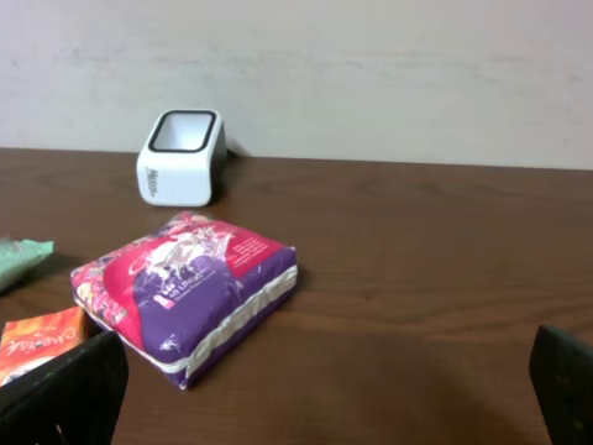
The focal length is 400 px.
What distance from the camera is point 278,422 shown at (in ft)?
0.835

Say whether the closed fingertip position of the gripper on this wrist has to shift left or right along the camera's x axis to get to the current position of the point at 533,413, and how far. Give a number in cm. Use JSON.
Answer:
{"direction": "right", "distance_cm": 14.7}

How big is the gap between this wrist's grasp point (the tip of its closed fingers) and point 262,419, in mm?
187

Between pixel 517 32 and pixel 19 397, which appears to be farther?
pixel 517 32

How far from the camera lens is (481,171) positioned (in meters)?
0.558

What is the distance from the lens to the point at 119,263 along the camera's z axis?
0.994 ft

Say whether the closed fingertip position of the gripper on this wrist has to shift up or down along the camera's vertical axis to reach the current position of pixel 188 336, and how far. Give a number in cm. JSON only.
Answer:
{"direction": "down", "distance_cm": 3.7}

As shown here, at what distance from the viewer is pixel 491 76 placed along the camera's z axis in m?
0.514

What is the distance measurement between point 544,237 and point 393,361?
0.249m

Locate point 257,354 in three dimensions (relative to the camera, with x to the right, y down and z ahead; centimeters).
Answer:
(-2.9, 9.8, 30.1)

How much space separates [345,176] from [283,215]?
0.437 feet

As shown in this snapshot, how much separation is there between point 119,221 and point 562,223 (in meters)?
0.508

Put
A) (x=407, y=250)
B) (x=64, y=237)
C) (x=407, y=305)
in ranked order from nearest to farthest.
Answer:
(x=407, y=305) → (x=407, y=250) → (x=64, y=237)

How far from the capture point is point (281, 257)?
32.0 cm

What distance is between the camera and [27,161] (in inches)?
24.67

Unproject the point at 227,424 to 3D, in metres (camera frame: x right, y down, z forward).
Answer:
(-0.043, 0.127, 0.255)

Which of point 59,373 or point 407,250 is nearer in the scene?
point 59,373

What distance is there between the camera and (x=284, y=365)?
0.291m

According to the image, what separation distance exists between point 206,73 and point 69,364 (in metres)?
0.545

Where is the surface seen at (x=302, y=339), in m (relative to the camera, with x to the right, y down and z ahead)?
(0.005, 0.090, 0.311)

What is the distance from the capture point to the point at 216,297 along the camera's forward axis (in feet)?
0.907

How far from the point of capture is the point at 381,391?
26.8cm

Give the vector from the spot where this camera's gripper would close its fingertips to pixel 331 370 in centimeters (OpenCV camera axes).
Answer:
(1.9, 7.1, 19.0)

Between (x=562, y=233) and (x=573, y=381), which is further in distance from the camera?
(x=562, y=233)

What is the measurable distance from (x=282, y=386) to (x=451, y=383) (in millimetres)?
117

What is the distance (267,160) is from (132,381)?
1.281 ft

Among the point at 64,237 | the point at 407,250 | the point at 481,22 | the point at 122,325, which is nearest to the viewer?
the point at 122,325
